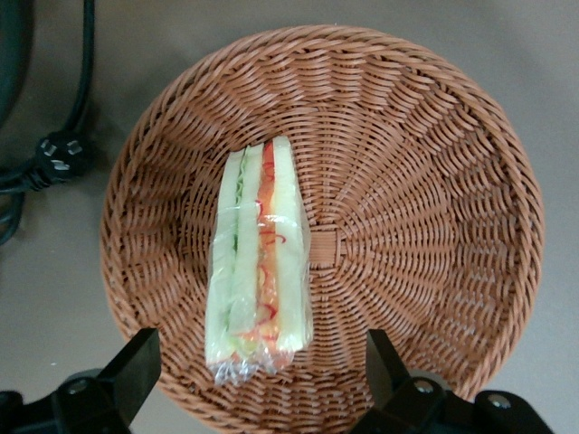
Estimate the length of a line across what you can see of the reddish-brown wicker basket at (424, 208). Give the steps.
Real size ≈ 29.0 cm
Opposite edges: (100, 229), (544, 229)
Apparent size = 544 − 100 = 444 px
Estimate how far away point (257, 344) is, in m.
0.164
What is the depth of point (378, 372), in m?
0.124
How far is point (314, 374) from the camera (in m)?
0.285
